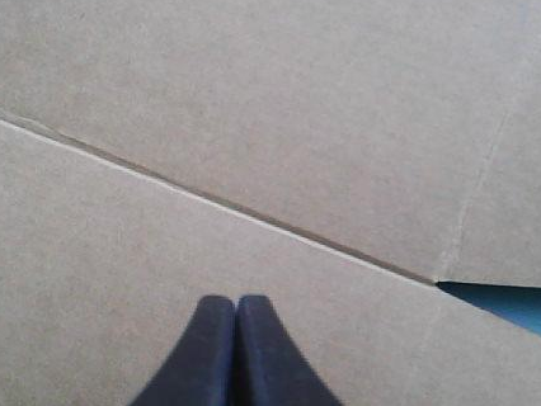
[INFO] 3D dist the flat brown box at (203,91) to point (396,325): 11.0 centimetres
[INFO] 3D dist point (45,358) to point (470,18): 20.2 centimetres
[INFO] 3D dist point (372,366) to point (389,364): 0.5 centimetres
